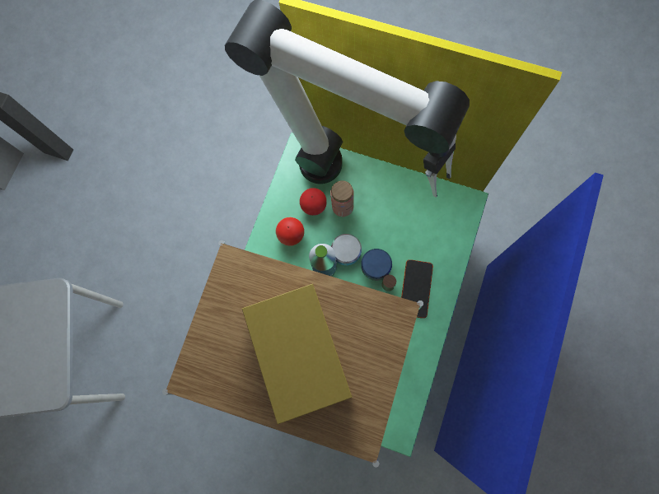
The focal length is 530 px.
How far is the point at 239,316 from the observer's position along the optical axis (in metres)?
0.911

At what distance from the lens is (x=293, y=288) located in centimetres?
91.9

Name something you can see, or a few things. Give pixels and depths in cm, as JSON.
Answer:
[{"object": "jar", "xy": [342, 198], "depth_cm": 140.1}, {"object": "box", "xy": [296, 354], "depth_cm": 82.0}, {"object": "phone", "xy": [418, 284], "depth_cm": 146.7}, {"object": "cylinder", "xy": [389, 282], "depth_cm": 142.5}]

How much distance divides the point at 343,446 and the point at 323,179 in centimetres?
84.9

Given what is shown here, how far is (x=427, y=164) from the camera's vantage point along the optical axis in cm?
118.2

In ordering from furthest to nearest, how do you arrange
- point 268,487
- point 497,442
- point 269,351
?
point 268,487, point 497,442, point 269,351

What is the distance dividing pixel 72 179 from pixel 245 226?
2.725ft

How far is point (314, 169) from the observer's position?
4.848ft

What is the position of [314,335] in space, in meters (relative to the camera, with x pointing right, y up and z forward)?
(-0.024, -0.137, 0.826)

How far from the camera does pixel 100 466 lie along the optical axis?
6.902ft

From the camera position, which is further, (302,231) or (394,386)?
(302,231)

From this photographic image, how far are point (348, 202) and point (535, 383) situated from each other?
2.069 feet

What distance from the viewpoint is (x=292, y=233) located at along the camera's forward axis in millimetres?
1452

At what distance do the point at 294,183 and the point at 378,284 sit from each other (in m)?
0.385

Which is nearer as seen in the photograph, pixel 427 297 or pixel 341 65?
pixel 341 65

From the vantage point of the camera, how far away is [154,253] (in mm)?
2312

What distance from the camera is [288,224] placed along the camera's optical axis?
1.456 m

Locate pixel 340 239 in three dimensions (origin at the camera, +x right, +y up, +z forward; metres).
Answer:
(0.031, 0.022, 1.479)
